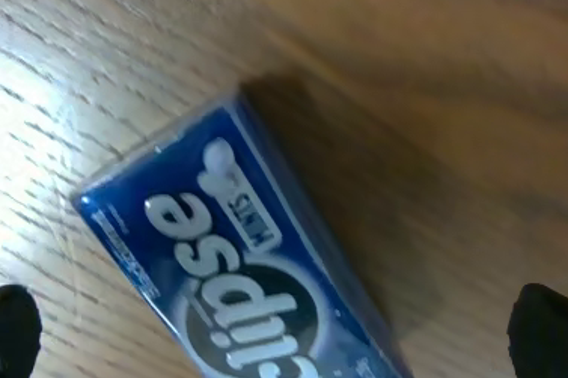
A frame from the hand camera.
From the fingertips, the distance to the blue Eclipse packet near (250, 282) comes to 0.3 in.
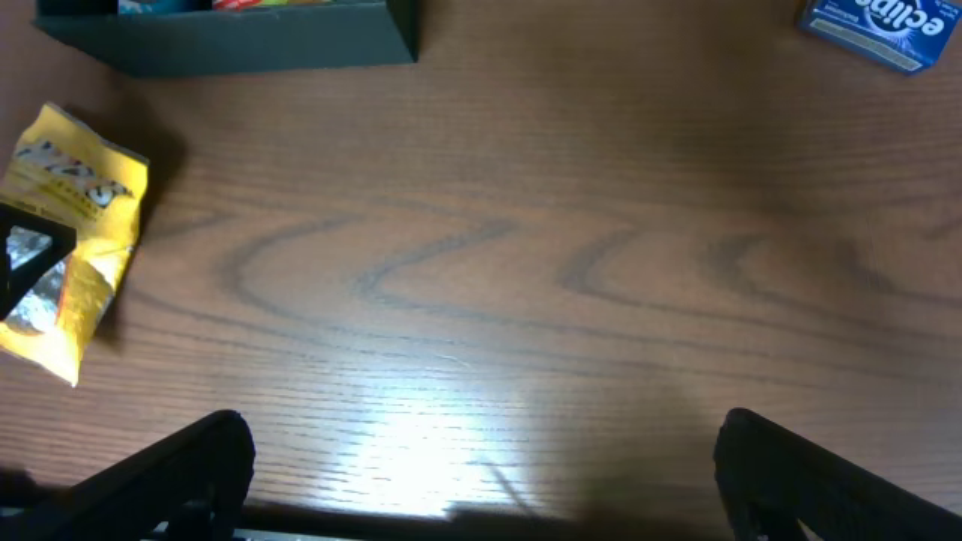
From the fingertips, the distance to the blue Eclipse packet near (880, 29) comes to 13.8 in.
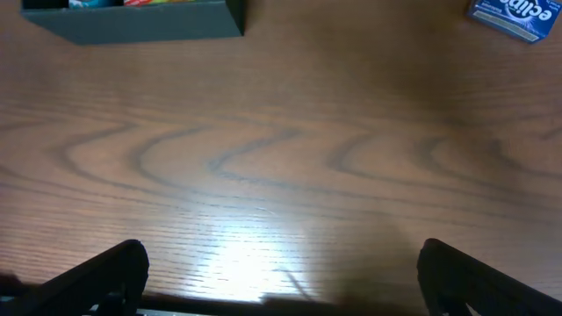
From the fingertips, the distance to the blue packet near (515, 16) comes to 13.8 in.
